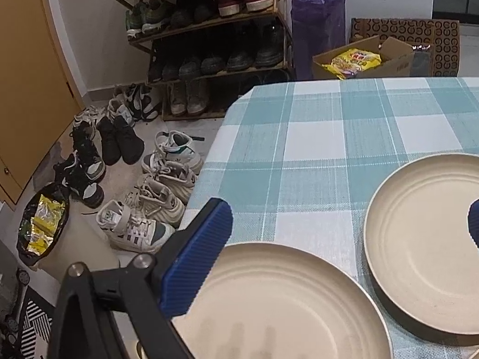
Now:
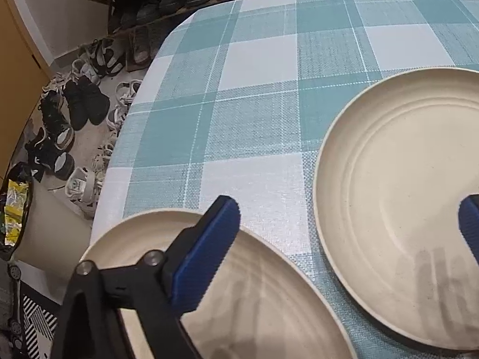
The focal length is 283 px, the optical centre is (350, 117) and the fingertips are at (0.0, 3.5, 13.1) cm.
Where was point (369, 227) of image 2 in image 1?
[398, 260]
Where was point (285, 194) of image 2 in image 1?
[340, 238]
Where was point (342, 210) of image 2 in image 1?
[379, 249]
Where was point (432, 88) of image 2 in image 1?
[444, 167]
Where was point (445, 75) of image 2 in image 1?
[455, 158]
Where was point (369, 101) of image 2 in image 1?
[399, 176]
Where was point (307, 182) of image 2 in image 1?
[355, 231]
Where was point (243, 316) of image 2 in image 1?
[307, 317]
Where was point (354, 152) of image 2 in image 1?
[388, 212]
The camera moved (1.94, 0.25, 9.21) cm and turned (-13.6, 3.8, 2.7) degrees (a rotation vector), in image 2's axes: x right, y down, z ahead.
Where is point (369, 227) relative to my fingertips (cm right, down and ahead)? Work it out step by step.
Match in image 1: (398, 260)
Lens distortion: too large to triangulate
Depth ≈ 15.9 cm
Right of the camera ≈ 1.1 cm
Down from the camera ≈ 6.5 cm
From the fingertips = (right, down, depth) − fingertips = (1.1, 6.5, 15.9) − (0.0, 3.5, 13.1) = (1.1, 3.0, 2.8) cm
Would the fingertips close on that exact spot? no
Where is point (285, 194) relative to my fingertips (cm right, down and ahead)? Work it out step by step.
Match in image 1: (340, 238)
Lens distortion: too large to triangulate
Depth ≈ 17.8 cm
Right of the camera ≈ -4.3 cm
Down from the camera ≈ 5.1 cm
From the fingertips = (right, down, depth) − fingertips = (-4.3, 5.1, 17.8) − (0.0, 3.5, 13.1) = (-4.3, 1.6, 4.7) cm
Would the fingertips close on that exact spot? no
